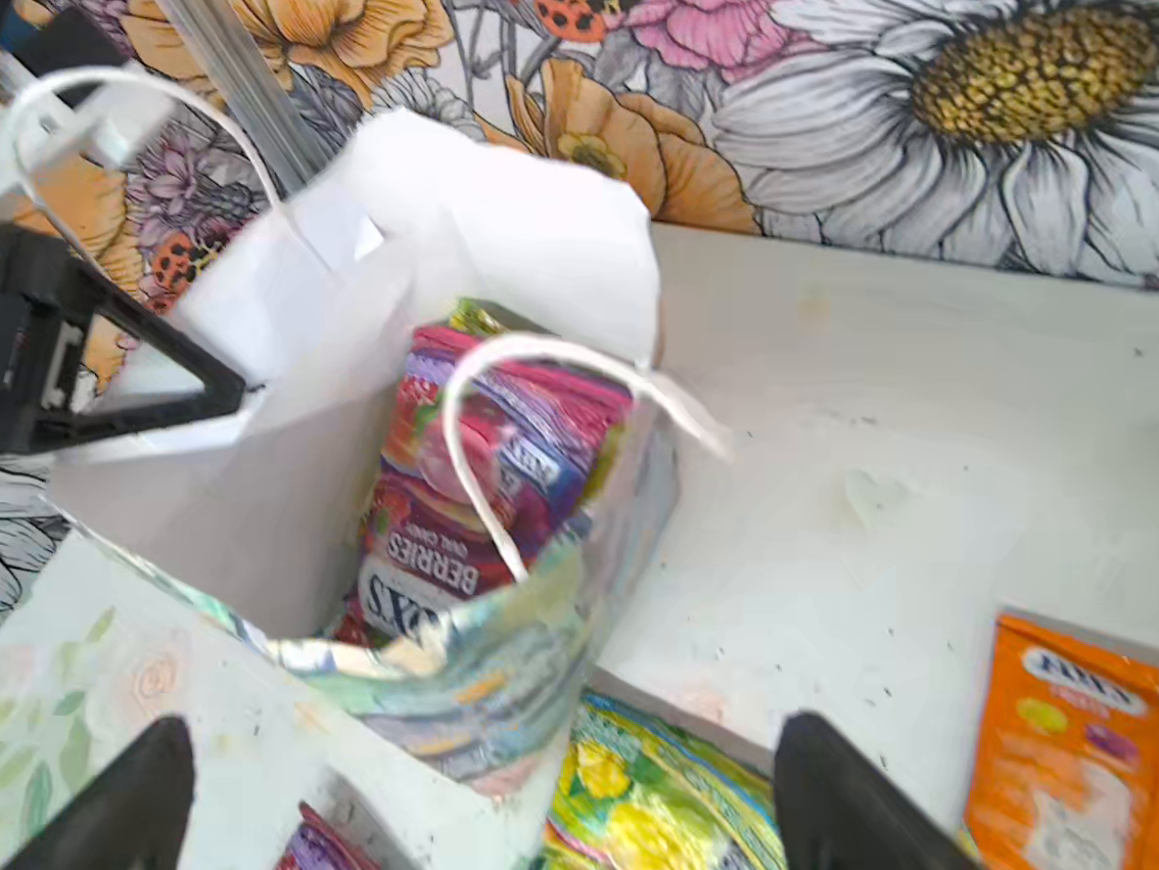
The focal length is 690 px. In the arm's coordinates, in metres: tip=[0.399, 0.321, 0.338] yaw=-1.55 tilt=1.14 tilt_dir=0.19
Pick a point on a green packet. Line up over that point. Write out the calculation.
Green packet: at (663, 851)
Going straight down, the gripper lands at: (703, 863)
Error right in the picture ≈ -0.017 m
Error up in the picture ≈ 0.004 m
Picture right, in the arm's axes = (cos(yaw), sin(yaw)) = (cos(-1.55), sin(-1.55)) = (0.021, -1.000)
Picture up, in the arm's axes = (-sin(yaw), cos(yaw)) = (1.000, 0.021)
Move = error right × picture right + error up × picture up = -0.017 × (0.021, -1.000) + 0.004 × (1.000, 0.021) = (0.004, 0.017) m
New position = tip + move = (0.399, 0.321) + (0.004, 0.017) = (0.403, 0.338) m
Length of the move = √(0.004² + 0.017²) = 0.017 m
Lined up to begin with (within 0.02 m)? 0.017 < 0.02, so yes
